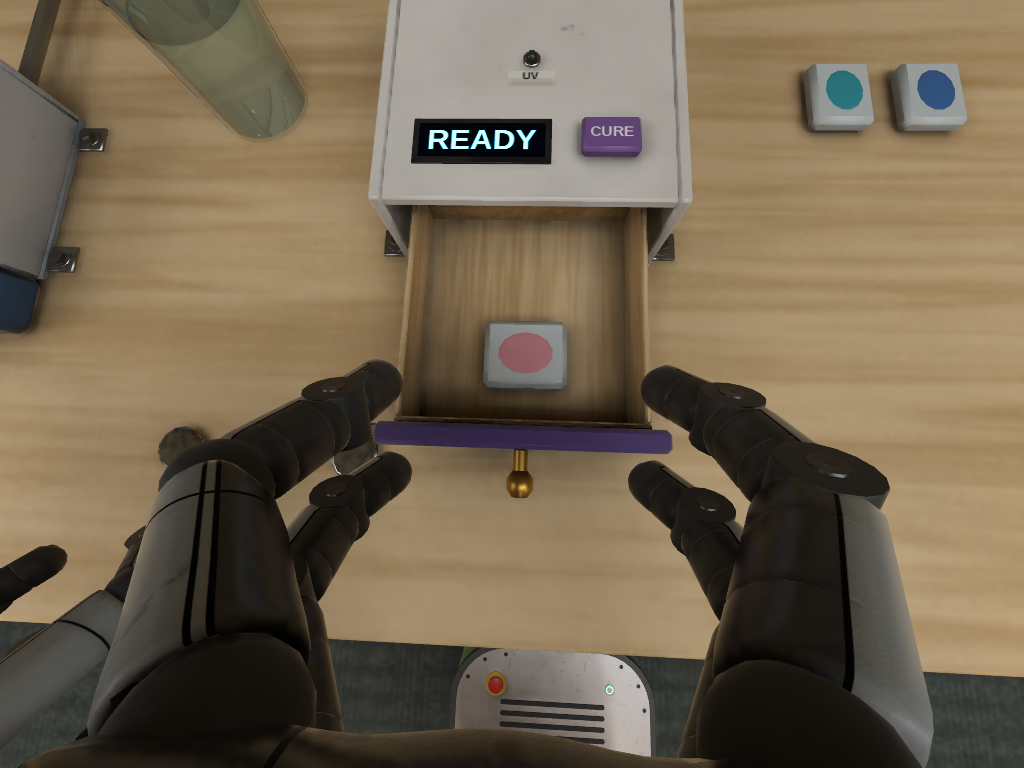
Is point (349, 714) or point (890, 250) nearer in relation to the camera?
point (890, 250)

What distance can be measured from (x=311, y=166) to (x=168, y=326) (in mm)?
186

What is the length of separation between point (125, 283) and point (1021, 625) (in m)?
0.742

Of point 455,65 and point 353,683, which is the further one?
point 353,683

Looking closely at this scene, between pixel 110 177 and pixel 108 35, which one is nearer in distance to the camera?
pixel 110 177

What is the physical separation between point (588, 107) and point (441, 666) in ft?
4.352

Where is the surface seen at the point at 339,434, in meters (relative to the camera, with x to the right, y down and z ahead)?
(-0.044, 0.013, 0.096)

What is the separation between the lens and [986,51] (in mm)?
340

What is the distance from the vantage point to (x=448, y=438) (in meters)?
0.221

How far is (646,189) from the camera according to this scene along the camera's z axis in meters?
0.230

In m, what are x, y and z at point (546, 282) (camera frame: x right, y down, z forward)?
(0.027, -0.079, 0.294)

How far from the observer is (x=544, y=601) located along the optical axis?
0.277 metres

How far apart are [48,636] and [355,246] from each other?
0.290 metres

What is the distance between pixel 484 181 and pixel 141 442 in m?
0.339

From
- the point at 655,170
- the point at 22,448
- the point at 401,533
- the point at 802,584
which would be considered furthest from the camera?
the point at 22,448

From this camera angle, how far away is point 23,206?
0.315 m

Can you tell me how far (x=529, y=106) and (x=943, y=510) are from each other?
1.345ft

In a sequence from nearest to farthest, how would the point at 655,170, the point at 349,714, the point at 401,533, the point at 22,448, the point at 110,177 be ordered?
the point at 655,170, the point at 401,533, the point at 22,448, the point at 110,177, the point at 349,714

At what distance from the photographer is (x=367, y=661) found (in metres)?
1.097

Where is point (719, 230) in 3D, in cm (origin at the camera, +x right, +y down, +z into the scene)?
(17.6, -13.0, 32.0)

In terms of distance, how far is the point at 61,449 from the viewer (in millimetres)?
307

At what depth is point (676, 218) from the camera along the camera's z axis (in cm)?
24.5

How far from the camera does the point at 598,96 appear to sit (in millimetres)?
241
